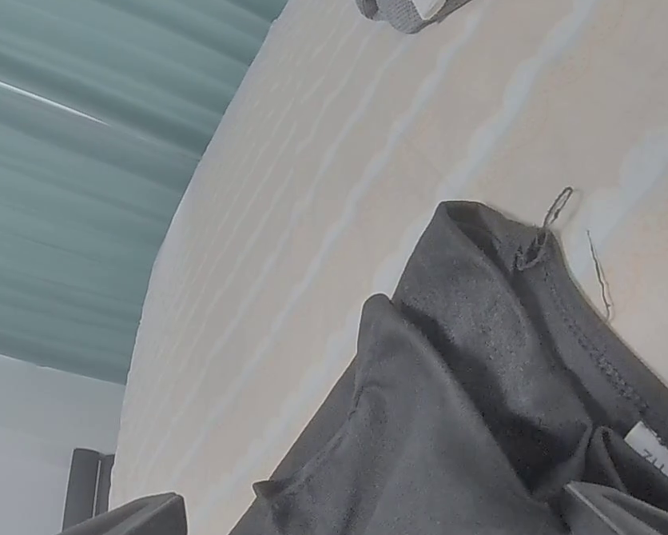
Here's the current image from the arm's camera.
The spot at [455, 103] and the spot at [420, 524]: which of them is farther from the lens?
the spot at [455, 103]
Compute the depth of the spot at [666, 452] in camera coordinates.
78 millimeters
distance from the spot at [16, 525] to the spot at [642, 27]?
2793 millimeters
